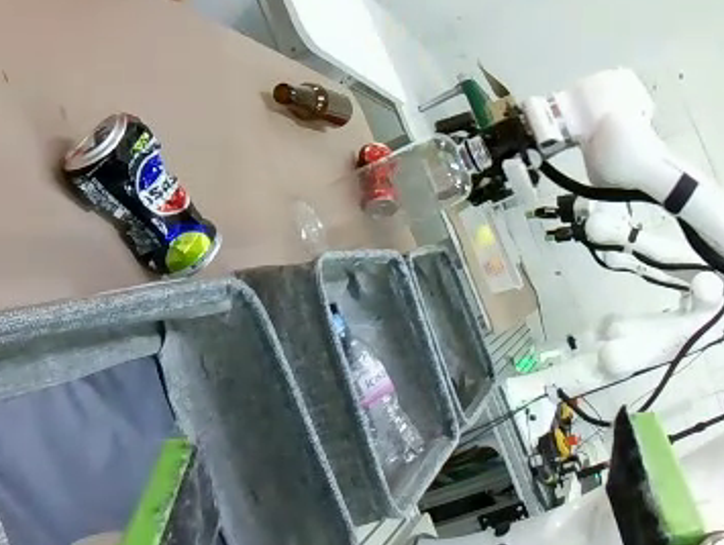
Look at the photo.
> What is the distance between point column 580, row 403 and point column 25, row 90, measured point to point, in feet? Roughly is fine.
8 feet
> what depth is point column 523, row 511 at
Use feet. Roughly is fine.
7 feet
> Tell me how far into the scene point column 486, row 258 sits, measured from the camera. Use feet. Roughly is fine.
9 feet
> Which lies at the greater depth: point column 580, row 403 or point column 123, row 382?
Point column 580, row 403
